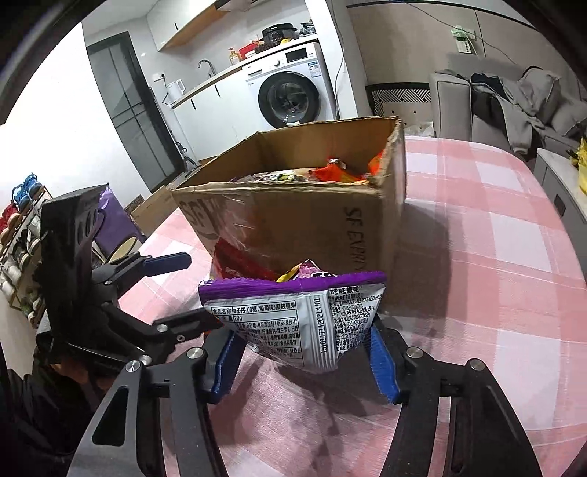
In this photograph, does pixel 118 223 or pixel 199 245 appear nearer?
pixel 199 245

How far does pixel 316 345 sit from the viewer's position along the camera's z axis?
9.1 centimetres

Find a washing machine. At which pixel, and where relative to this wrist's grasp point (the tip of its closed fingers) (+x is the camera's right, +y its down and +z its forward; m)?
[290,91], offset (-0.111, -1.366, 1.372)

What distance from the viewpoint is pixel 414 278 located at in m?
0.195

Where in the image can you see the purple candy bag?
[294, 323]

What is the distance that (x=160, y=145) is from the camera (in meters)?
2.161

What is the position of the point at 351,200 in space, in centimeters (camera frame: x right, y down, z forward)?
(2.4, -2.7, 11.1)

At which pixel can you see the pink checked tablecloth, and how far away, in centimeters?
(495,257), 17.7 centimeters

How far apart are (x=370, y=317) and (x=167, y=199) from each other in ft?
5.336

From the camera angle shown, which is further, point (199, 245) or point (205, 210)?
point (199, 245)

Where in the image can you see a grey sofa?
(452, 104)

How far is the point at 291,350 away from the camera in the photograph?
92 mm

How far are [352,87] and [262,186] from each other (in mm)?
1709

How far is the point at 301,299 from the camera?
91 mm

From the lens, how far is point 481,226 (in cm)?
20.8

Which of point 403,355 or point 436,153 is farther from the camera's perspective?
point 436,153

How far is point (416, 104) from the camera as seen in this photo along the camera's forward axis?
5.264 ft

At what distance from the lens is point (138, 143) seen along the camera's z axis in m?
1.894

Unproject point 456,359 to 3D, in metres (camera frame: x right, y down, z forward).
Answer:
(0.120, 0.083, 0.131)

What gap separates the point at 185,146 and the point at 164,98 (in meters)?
0.782

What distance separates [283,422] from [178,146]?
10.349 ft
